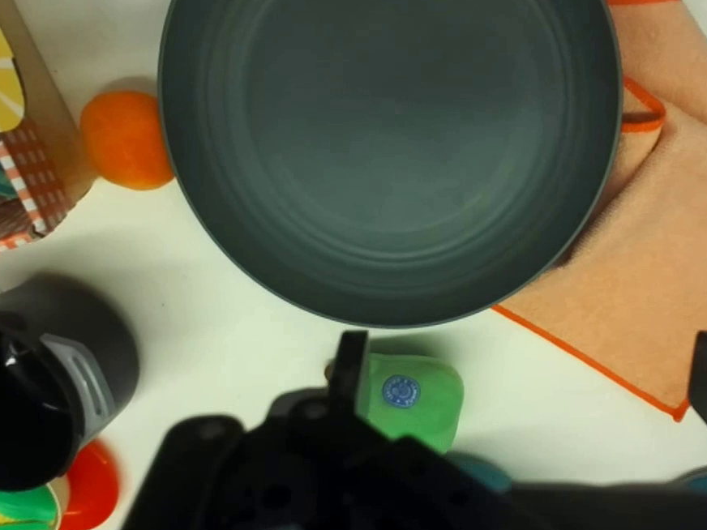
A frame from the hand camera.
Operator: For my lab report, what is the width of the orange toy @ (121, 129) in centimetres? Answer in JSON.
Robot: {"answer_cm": 4.2}
